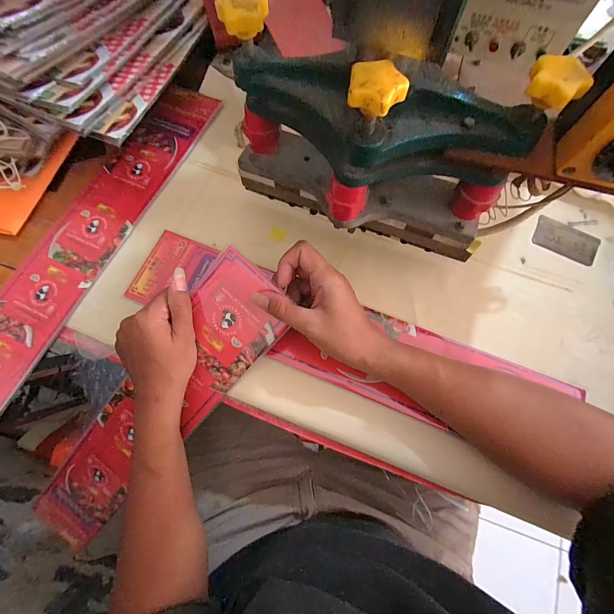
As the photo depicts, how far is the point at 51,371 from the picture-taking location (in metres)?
1.08

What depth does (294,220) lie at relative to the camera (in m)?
0.42

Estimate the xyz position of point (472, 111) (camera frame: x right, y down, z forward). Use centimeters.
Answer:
(12.6, -14.9, 23.2)

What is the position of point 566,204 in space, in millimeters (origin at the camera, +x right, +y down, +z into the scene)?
(361, -144, 426)

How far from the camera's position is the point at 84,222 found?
426 mm

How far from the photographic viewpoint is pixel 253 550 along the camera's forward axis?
0.39 meters

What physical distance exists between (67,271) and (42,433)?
3.182 ft

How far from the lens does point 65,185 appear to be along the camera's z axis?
0.45 metres

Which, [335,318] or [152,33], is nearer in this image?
[335,318]

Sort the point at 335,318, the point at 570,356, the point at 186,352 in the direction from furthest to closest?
the point at 570,356, the point at 186,352, the point at 335,318

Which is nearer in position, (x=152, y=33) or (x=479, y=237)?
(x=479, y=237)

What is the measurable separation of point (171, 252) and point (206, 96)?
281mm

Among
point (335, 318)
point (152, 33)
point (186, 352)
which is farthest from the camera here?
point (152, 33)

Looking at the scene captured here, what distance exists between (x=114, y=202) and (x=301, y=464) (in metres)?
0.49

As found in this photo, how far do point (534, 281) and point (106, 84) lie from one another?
0.59 m

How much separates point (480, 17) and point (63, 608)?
1072 mm

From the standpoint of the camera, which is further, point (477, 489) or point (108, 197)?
point (108, 197)

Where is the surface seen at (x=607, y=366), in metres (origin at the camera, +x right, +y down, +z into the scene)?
(0.353, 0.070, 0.358)

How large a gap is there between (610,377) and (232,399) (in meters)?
0.44

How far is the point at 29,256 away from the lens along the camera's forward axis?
0.41 metres

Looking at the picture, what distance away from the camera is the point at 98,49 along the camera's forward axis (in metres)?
0.38

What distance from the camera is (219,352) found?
351mm

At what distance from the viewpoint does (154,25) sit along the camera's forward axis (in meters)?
0.41
